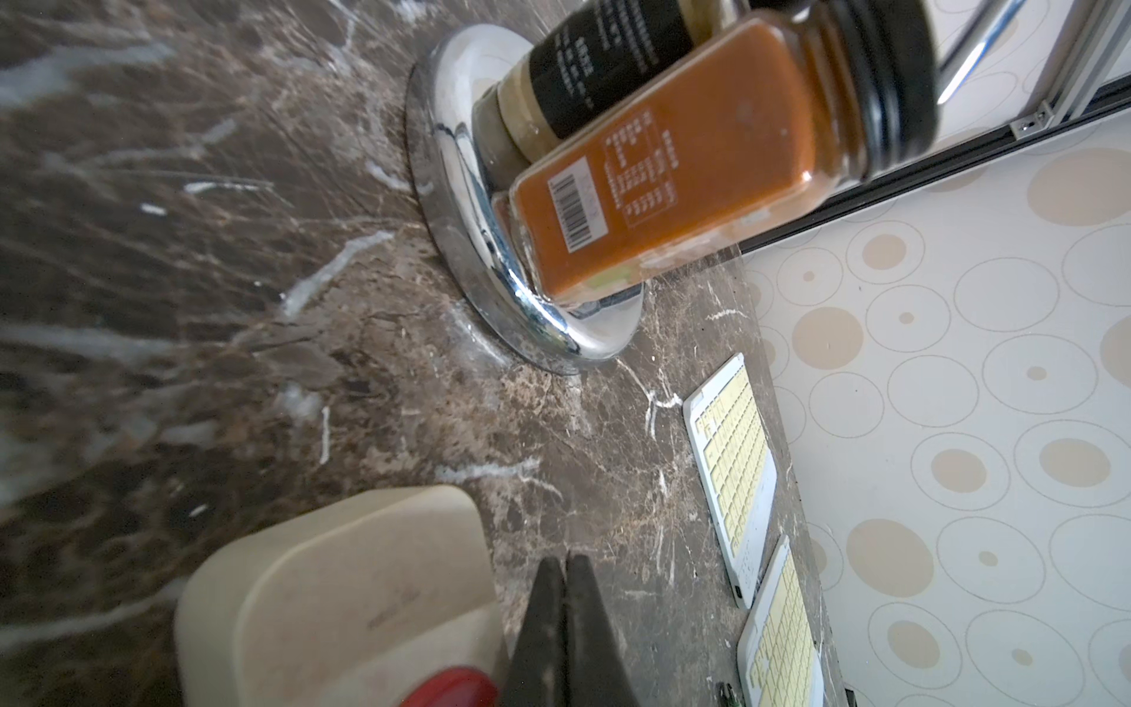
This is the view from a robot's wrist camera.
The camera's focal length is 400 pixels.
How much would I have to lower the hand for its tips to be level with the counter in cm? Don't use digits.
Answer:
four centimetres
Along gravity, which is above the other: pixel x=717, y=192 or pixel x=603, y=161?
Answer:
pixel x=717, y=192
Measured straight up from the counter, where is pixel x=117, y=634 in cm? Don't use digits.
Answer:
zero centimetres
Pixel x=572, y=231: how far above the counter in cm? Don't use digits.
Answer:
four centimetres
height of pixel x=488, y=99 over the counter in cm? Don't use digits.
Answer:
two centimetres
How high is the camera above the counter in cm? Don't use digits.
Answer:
ten centimetres
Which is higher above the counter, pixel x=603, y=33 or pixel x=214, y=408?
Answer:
pixel x=603, y=33
